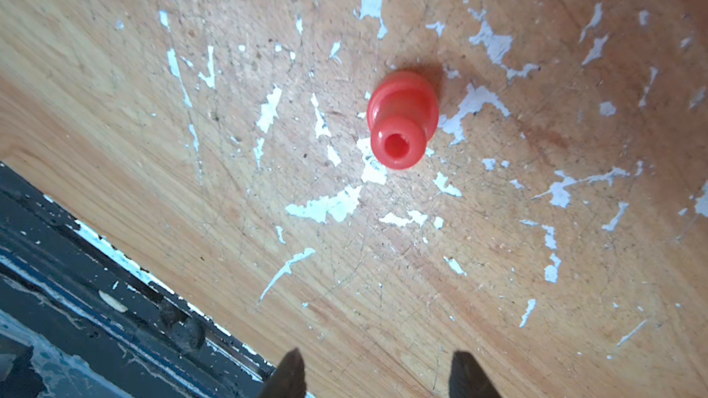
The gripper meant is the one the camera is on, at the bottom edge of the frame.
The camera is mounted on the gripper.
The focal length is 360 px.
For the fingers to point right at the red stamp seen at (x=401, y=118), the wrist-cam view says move up.
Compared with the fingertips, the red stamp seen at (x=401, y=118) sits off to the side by 0.2 in to the right.
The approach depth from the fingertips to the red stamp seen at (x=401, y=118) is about 1.6 in.
